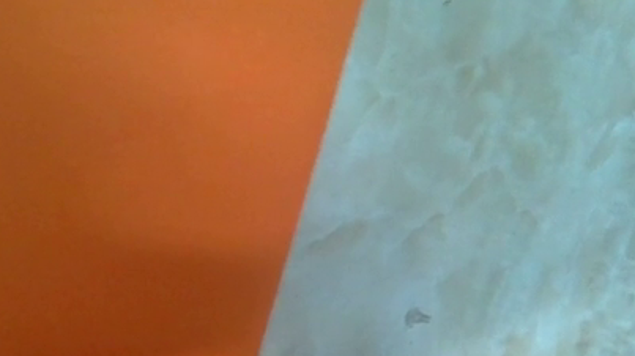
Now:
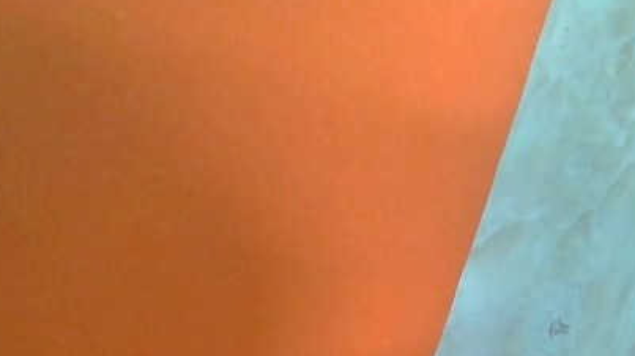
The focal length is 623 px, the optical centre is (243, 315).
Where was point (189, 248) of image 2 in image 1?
[15, 236]
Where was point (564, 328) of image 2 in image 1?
[424, 318]
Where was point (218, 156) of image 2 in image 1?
[38, 163]
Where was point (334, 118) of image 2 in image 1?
[151, 133]
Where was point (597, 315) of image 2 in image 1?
[461, 307]
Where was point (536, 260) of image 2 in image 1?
[384, 255]
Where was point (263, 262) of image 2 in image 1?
[88, 250]
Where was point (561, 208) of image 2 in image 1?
[407, 210]
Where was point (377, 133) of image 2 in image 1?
[195, 144]
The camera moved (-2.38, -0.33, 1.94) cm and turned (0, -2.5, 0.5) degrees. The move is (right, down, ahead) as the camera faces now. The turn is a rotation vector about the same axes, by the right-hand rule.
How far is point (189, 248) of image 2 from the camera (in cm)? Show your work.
In image 1: (15, 236)
Lens distortion: small
Without the rotation = (15, 236) rotated by (0, 2.5, -0.5) degrees = (45, 239)
Disparity in x = 45 - 189 = -144 px
Pixels from centre = 45 - 243 = -198 px
Depth = (focal length × move right - pixels from centre × move ahead) / disparity = (623 × (-2.38) - (-198) × 1.94) / (-144) = (-1482.74 - (-384.12)) / (-144) = -1098.62 / (-144) = 7.6 cm
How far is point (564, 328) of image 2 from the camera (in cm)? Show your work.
In image 1: (424, 318)
Lens distortion: small
Without the rotation = (424, 318) rotated by (0, 2.5, -0.5) degrees = (454, 316)
Disparity in x = 454 - 564 = -110 px
Pixels from centre = 454 - 243 = 211 px
Depth = (focal length × move right - pixels from centre × move ahead) / disparity = (623 × (-2.38) - 211 × 1.94) / (-110) = (-1482.74 - 409.34) / (-110) = -1892.08 / (-110) = 17.2 cm
